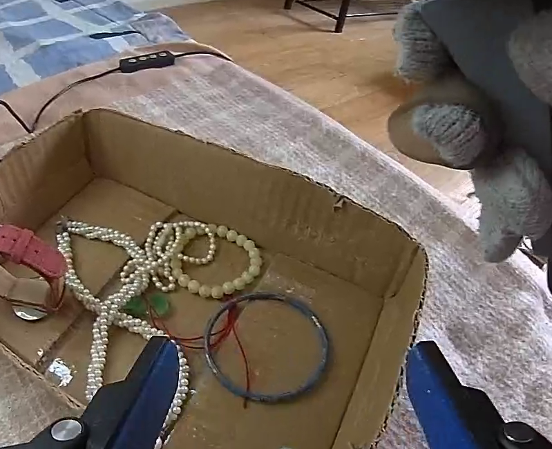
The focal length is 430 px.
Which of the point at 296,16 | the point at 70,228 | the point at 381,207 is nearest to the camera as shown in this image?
the point at 70,228

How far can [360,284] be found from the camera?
0.890 feet

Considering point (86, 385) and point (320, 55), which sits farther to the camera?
point (320, 55)

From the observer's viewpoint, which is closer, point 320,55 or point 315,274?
point 315,274

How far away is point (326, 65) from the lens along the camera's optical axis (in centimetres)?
135.2

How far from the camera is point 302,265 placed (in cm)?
27.9

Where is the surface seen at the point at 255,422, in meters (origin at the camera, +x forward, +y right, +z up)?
(0.201, -0.011, -0.101)

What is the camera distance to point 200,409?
201 millimetres

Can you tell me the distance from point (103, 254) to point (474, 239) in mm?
284

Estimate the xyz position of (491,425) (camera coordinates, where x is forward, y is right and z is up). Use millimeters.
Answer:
(76, 46, -43)

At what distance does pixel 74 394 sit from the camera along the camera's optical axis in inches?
7.66

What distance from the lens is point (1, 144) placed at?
0.33 m

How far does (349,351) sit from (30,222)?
0.23 metres

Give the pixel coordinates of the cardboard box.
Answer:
(402,326)

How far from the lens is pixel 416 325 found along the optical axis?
18.6cm

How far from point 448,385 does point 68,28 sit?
726 millimetres

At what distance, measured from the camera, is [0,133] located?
0.34 metres

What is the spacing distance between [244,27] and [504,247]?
1618 millimetres
